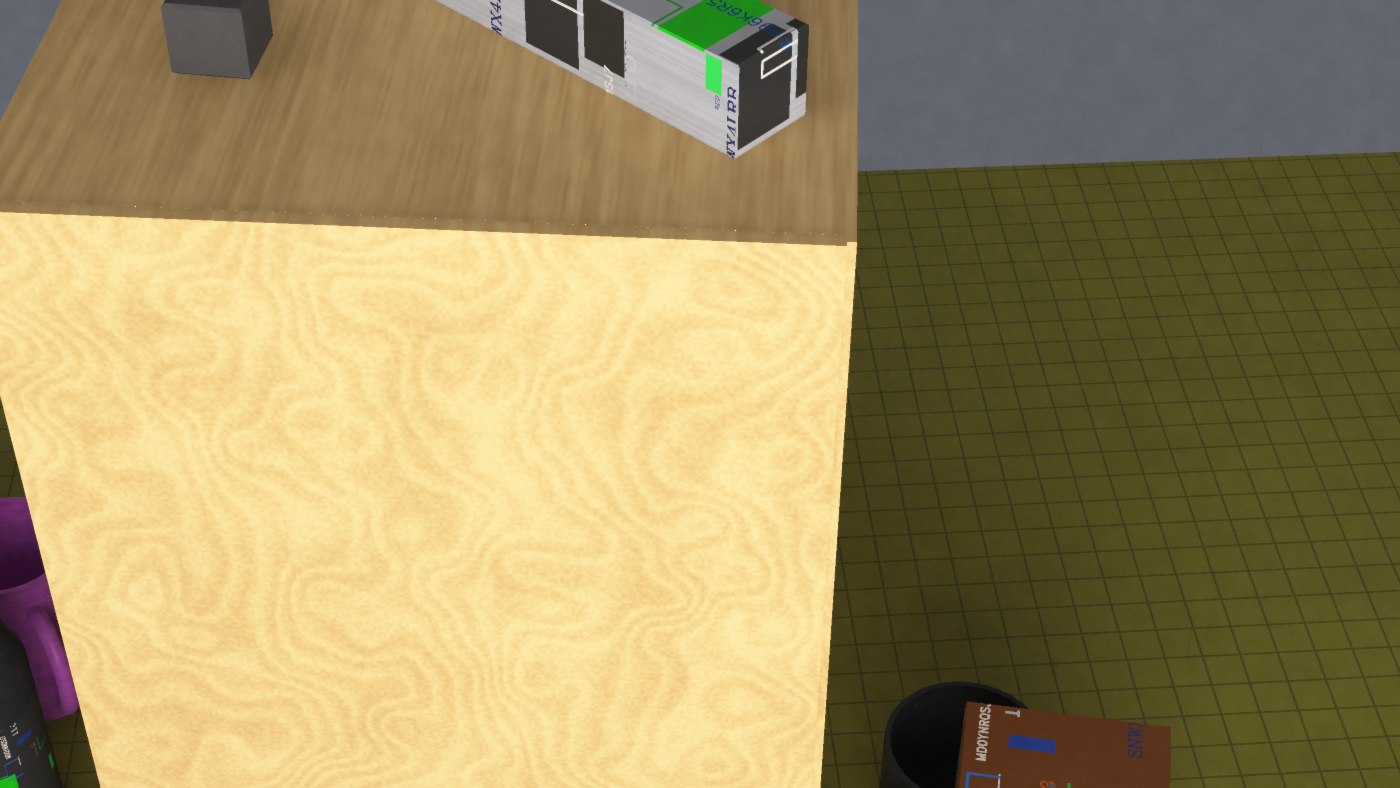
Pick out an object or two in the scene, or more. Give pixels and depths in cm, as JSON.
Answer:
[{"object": "cube", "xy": [216, 36], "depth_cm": 85.7}]

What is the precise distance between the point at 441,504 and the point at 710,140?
179 millimetres

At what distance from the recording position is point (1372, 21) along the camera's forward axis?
10.022ft

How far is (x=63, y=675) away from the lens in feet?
4.039

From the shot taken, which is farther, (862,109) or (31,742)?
(862,109)

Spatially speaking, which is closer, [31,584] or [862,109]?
[31,584]

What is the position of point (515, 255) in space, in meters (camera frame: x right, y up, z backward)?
(-0.065, 0.049, -0.803)

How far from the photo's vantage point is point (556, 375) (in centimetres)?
83.9

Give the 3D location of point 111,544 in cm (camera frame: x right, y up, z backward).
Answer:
(-23.6, -6.0, -91.1)

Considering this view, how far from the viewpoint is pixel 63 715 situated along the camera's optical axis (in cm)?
129.8

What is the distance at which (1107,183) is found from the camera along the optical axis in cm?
170.2

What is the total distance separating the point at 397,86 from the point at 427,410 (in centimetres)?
12.5

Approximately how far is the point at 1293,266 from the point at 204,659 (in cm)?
94.6

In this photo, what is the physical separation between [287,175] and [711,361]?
0.168 m

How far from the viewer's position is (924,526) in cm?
142.2

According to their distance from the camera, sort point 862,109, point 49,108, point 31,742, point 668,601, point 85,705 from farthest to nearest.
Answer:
1. point 862,109
2. point 31,742
3. point 85,705
4. point 668,601
5. point 49,108

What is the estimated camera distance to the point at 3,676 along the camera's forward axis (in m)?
1.128

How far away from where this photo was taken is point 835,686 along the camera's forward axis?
1321 millimetres
